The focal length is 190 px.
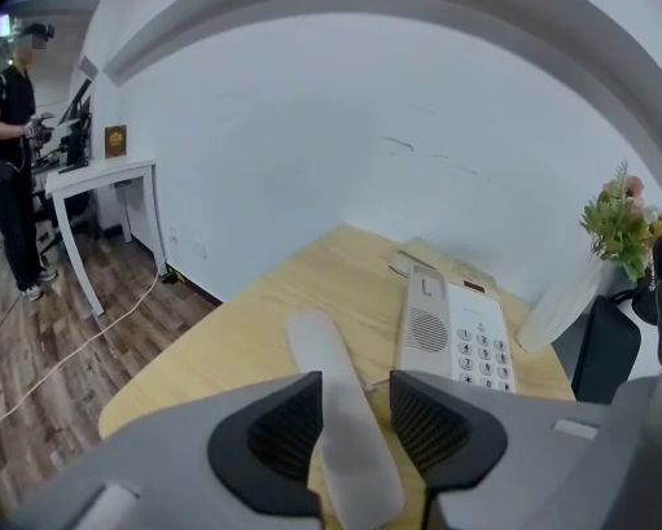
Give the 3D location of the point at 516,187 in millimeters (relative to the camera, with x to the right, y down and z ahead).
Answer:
(452, -207, 346)

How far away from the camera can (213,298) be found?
1.123 metres

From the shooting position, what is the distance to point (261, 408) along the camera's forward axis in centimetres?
6.7

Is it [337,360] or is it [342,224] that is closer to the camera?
[337,360]

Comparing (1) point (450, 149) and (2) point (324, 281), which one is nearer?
(2) point (324, 281)

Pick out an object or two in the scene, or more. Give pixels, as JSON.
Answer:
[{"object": "handset", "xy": [318, 349]}]

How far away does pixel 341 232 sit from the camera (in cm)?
52.1

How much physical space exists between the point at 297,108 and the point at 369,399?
0.703 meters

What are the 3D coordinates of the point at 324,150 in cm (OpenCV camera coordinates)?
(-2.5, -32.7, 52.5)

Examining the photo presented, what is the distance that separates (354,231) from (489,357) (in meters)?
0.443

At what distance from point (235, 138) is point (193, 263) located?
78.6 cm

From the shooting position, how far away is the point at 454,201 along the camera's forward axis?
434mm

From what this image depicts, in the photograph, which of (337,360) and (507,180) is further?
(507,180)

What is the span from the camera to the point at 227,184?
2.377ft

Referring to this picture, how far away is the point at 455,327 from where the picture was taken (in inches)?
8.05

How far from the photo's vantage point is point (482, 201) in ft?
1.312

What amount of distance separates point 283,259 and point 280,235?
0.097m

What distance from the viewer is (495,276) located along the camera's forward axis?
1.461 feet
